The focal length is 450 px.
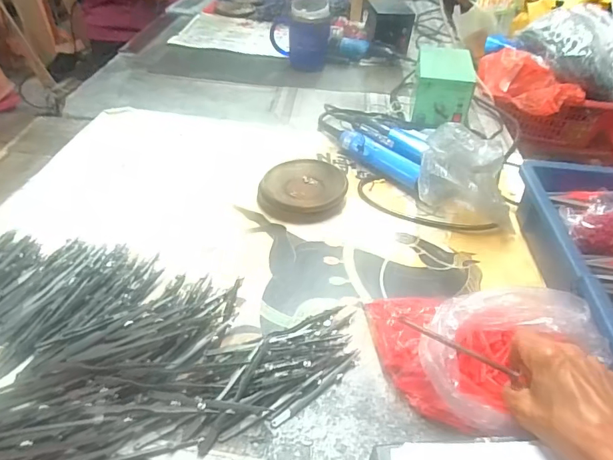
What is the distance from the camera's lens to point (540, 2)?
104.9 cm

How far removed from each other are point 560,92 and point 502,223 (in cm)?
45.5

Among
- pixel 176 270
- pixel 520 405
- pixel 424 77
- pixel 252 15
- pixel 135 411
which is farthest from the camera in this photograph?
pixel 252 15

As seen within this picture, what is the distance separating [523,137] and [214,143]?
693mm

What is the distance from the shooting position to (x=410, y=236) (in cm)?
57.4

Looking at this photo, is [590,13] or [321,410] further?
[590,13]

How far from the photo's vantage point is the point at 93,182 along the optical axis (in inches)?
24.46

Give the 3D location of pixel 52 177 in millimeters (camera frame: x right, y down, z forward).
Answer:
(-355, -74, 626)

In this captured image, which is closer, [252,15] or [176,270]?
[176,270]

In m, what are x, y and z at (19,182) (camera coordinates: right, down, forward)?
(-0.394, -0.065, 0.615)

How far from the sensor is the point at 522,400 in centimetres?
33.2

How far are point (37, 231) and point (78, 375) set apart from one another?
0.756 feet

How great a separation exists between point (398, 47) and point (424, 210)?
0.55 meters

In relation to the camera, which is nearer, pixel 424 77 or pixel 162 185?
pixel 162 185

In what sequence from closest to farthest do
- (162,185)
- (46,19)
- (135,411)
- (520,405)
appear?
1. (520,405)
2. (135,411)
3. (162,185)
4. (46,19)

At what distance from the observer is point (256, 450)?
0.36 m

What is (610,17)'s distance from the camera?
2.936 feet

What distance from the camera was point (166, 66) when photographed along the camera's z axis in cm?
94.7

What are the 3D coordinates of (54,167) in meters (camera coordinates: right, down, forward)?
(-0.365, -0.091, 0.647)

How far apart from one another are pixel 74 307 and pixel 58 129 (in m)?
0.42

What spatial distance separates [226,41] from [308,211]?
66.6 cm

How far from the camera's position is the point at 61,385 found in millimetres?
379

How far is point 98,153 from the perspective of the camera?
26.66 inches
